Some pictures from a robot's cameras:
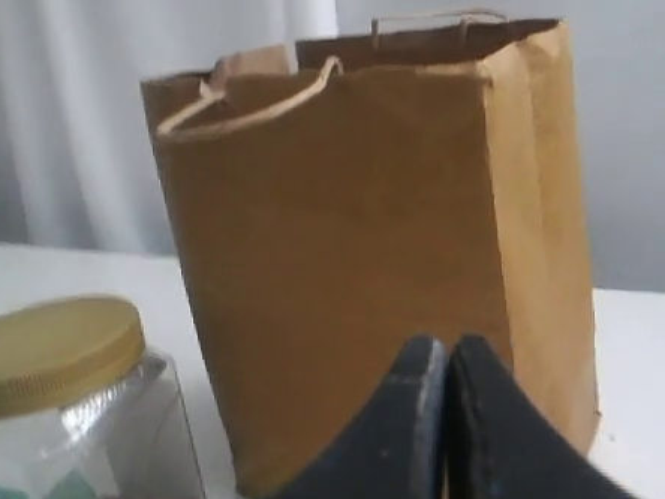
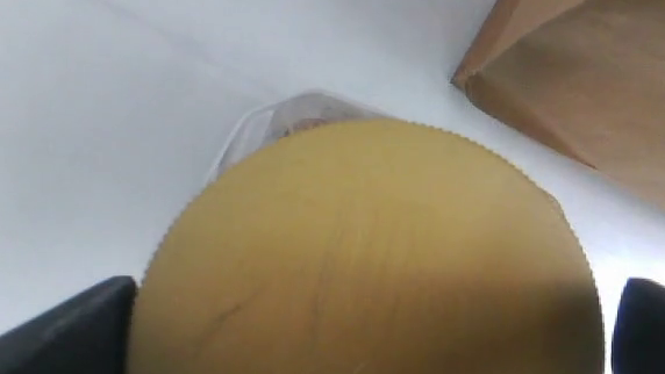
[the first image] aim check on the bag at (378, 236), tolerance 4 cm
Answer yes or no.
no
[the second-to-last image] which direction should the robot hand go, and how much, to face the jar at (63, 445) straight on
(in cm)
16.9 cm left and 14.0 cm down in the tool frame.
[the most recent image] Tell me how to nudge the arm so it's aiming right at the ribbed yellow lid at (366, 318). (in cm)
It needs 0.2 cm left and 1.1 cm up.
